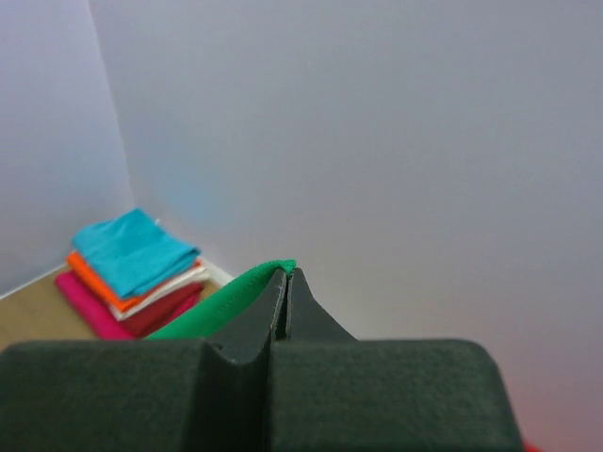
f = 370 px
Query: From the camera, how far is pixel (380, 220)?
Result: About 0.590 meters.
Query: What's the camera depth reading for pixel (132, 117)?
Result: About 0.868 meters.
Query: distance camera pixel (262, 54)
Result: About 0.576 meters.
Query: So how far away from us is pixel (88, 91) in this picture?
Result: About 0.830 meters.
Query: Distance from camera to pixel (213, 179) minus distance to pixel (436, 72): what is it?
Result: About 0.353 meters.
